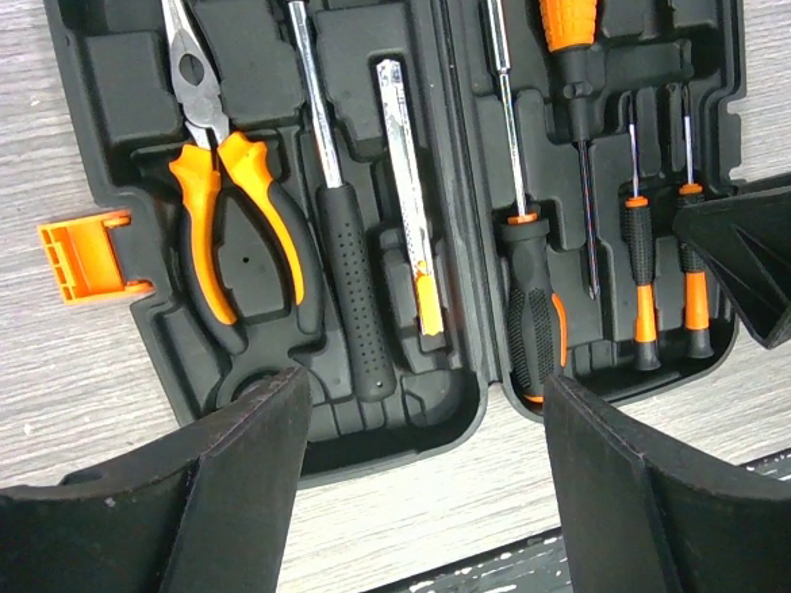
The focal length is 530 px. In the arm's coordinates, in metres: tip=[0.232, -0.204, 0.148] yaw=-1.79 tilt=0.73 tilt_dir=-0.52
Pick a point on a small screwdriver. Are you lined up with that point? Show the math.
Small screwdriver: pixel (638, 211)
Where the gripper would land if it went straight down: (369, 312)
Error right in the picture ~ 0.136 m
Error up in the picture ~ 0.050 m
Picture right, in the arm's axes = (cos(yaw), sin(yaw)) = (cos(-1.79), sin(-1.79)) = (-0.217, -0.976)
Picture up, in the arm's axes = (-sin(yaw), cos(yaw)) = (0.976, -0.217)
Move = error right * picture right + error up * picture up = 0.136 * (-0.217, -0.976) + 0.050 * (0.976, -0.217) = (0.019, -0.144) m
Target = tip + move = (0.232, -0.204) + (0.019, -0.144) = (0.251, -0.348) m
Distance to move = sqrt(0.019**2 + (-0.144)**2) = 0.145 m
Lined up (within 0.02 m)? 0.145 >= 0.02, so no
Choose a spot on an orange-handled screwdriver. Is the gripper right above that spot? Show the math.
Orange-handled screwdriver: pixel (569, 24)
Where the gripper would land if it went straight down: (369, 312)
Error right in the picture ~ 0.089 m
Error up in the picture ~ 0.131 m
Picture right, in the arm's axes = (cos(yaw), sin(yaw)) = (cos(-1.79), sin(-1.79)) = (-0.217, -0.976)
Picture up, in the arm's axes = (-sin(yaw), cos(yaw)) = (0.976, -0.217)
Move = error right * picture right + error up * picture up = 0.089 * (-0.217, -0.976) + 0.131 * (0.976, -0.217) = (0.109, -0.115) m
Target = tip + move = (0.232, -0.204) + (0.109, -0.115) = (0.341, -0.319) m
Distance to move = sqrt(0.109**2 + (-0.115)**2) = 0.158 m
Lined up (within 0.02 m)? 0.158 >= 0.02, so no
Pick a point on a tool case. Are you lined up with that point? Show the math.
Tool case: pixel (663, 42)
Where the gripper would land if it went straight down: (369, 312)
Error right in the picture ~ 0.153 m
Error up in the picture ~ 0.136 m
Picture right, in the arm's axes = (cos(yaw), sin(yaw)) = (cos(-1.79), sin(-1.79)) = (-0.217, -0.976)
Picture up, in the arm's axes = (-sin(yaw), cos(yaw)) = (0.976, -0.217)
Move = error right * picture right + error up * picture up = 0.153 * (-0.217, -0.976) + 0.136 * (0.976, -0.217) = (0.100, -0.179) m
Target = tip + move = (0.232, -0.204) + (0.100, -0.179) = (0.332, -0.383) m
Distance to move = sqrt(0.100**2 + (-0.179)**2) = 0.205 m
Lined up (within 0.02 m)? 0.205 >= 0.02, so no
